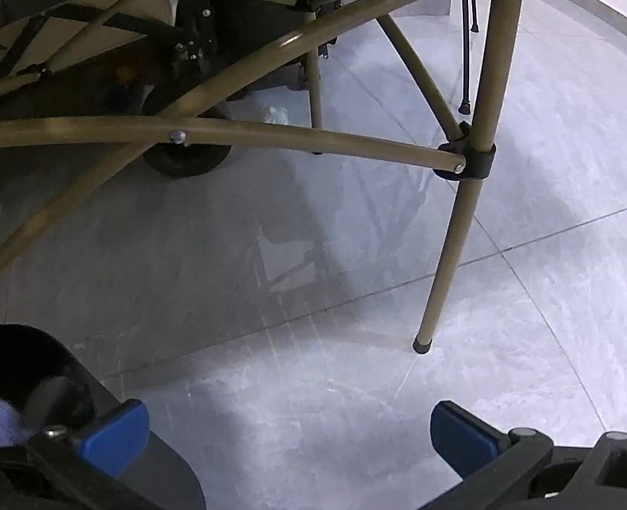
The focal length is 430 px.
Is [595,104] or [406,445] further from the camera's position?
[595,104]

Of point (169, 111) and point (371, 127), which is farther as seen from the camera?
point (371, 127)

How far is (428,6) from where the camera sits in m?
1.246

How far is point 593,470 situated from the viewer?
0.063 meters

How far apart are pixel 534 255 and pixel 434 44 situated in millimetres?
772

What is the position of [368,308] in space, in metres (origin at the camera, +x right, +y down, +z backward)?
(0.074, 0.072, -0.579)

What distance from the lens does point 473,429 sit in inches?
3.92

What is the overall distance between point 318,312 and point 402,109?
1.743 feet

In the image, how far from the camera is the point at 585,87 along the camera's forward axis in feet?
3.293

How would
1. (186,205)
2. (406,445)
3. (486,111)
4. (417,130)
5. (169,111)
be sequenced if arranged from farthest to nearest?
(417,130) → (186,205) → (406,445) → (486,111) → (169,111)

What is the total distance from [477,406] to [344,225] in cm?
33.6

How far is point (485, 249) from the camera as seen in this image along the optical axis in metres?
0.639

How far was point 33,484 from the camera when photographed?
0.068 meters

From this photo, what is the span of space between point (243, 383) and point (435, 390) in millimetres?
240

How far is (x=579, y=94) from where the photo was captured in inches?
38.12

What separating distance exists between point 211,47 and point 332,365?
51.2 cm

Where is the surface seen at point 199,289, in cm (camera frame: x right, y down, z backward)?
(-16.5, 4.9, -60.8)

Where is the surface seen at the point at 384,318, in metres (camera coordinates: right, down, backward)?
(0.095, 0.084, -0.570)

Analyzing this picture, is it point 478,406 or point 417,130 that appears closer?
point 478,406

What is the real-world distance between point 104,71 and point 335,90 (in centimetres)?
62.1

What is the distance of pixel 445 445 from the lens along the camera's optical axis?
4.46 inches

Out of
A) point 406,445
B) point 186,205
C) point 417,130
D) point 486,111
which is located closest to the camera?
point 486,111

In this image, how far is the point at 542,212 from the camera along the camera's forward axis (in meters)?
0.689
